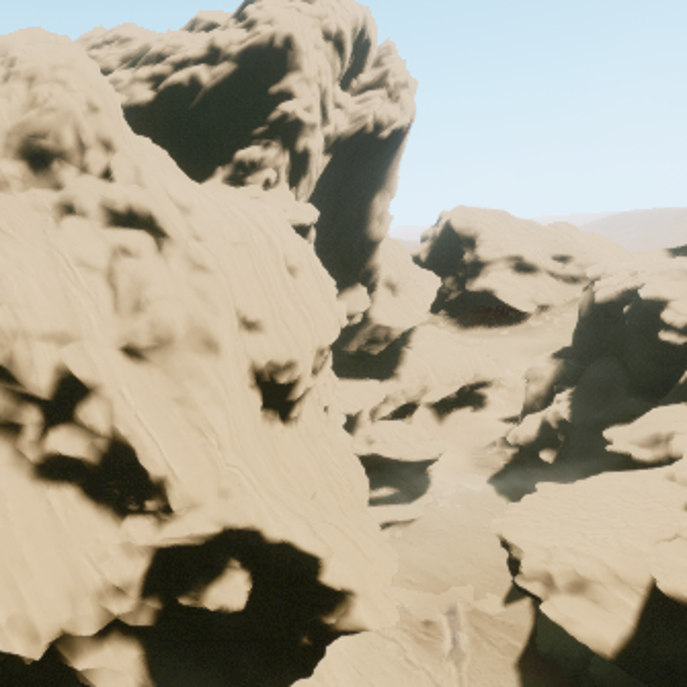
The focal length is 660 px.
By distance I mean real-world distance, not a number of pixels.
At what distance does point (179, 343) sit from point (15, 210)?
12.7m

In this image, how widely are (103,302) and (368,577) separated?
17.8 m

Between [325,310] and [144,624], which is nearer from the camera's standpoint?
[144,624]

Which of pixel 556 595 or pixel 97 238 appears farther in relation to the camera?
pixel 97 238

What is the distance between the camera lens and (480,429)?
258 feet

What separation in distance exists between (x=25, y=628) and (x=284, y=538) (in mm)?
9663

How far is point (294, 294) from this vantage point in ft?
125

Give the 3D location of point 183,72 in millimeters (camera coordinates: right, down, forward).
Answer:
(-11936, -20356, 49632)

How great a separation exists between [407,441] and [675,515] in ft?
113

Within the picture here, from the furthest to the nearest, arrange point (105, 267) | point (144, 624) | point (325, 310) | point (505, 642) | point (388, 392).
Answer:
point (388, 392)
point (505, 642)
point (325, 310)
point (105, 267)
point (144, 624)

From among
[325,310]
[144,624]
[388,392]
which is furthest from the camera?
[388,392]

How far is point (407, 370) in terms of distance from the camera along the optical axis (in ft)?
260

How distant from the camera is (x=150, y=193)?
3553cm

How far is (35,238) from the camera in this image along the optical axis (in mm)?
33973

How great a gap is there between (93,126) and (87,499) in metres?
22.3

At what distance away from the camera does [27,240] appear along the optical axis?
3358 cm

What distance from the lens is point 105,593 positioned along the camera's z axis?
25339mm

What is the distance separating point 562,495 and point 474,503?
79.4 ft

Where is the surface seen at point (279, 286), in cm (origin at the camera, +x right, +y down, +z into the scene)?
(-355, -328, 3745)

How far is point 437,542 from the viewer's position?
5840cm

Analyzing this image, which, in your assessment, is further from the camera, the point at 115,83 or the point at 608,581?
the point at 115,83

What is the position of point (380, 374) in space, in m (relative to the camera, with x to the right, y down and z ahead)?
(4.49, 3.62, 77.54)

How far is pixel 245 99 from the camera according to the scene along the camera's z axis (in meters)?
50.3
